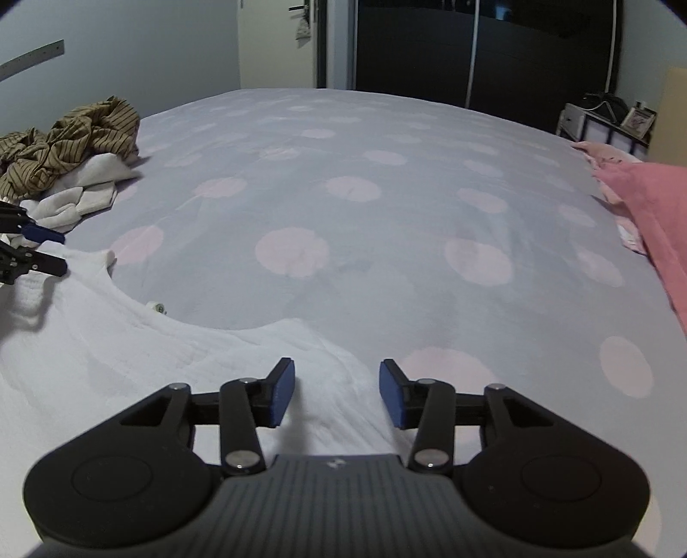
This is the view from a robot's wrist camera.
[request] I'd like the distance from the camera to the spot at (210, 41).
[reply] Roughly 65.1 inches.
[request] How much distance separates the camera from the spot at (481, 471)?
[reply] Roughly 2.0 inches.
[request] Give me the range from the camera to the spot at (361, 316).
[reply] Roughly 9.0 inches.
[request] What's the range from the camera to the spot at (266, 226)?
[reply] Roughly 12.5 inches.
